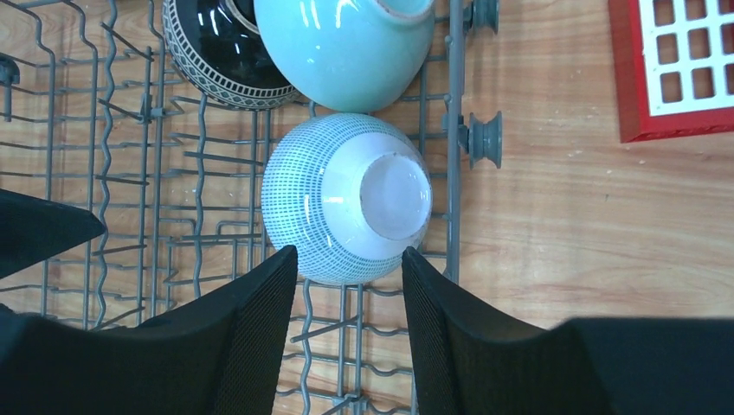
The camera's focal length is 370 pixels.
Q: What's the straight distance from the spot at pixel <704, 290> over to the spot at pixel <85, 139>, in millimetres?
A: Roughly 531 mm in a straight line.
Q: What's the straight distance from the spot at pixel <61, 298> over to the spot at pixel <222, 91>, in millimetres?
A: Roughly 311 mm in a straight line.
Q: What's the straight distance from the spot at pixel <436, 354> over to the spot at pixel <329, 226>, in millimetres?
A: Roughly 122 mm in a straight line.
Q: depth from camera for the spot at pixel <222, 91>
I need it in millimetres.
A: About 247 mm from the camera.
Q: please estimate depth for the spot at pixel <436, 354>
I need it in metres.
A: 0.078 m, roughly.
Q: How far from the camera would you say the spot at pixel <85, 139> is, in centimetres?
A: I'd estimate 38.0 cm.
